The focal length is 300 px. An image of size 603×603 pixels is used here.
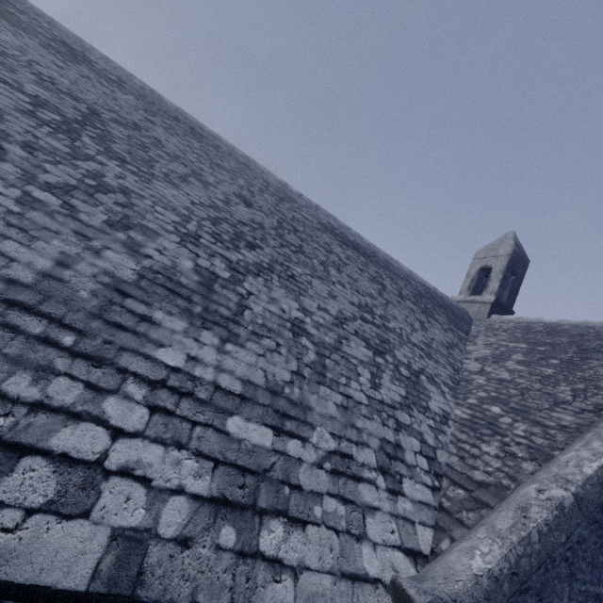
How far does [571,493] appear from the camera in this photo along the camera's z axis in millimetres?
3533

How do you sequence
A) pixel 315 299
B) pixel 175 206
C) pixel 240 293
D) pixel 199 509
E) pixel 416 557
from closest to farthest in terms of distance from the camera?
pixel 199 509 < pixel 416 557 < pixel 240 293 < pixel 175 206 < pixel 315 299

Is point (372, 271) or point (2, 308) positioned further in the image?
point (372, 271)

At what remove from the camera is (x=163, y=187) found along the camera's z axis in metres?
5.20

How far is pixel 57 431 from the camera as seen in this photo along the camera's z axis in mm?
2260

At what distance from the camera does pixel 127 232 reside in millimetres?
3975

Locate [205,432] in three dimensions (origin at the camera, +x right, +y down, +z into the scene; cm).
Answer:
(-92, 126, 289)

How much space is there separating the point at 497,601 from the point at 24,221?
19.9 feet

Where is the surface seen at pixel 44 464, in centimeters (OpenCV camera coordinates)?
(-179, 113, 211)

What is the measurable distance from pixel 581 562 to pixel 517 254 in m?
11.0

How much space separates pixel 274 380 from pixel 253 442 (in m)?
0.85

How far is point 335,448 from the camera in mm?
3695

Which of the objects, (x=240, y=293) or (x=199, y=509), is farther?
(x=240, y=293)

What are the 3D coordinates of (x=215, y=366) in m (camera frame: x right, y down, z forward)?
(-0.98, 0.74, 3.44)

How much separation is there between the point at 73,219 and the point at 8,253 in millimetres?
890

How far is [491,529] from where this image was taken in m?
3.33

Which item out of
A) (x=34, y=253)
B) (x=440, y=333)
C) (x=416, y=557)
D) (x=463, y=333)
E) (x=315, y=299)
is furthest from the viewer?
(x=463, y=333)

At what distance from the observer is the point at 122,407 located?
2.62m

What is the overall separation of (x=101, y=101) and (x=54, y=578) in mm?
7614

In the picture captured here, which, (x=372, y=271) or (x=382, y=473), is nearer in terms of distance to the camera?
(x=382, y=473)

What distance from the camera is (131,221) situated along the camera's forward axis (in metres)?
4.14

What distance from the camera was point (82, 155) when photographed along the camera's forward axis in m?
4.48

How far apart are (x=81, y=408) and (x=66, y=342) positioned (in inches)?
25.2
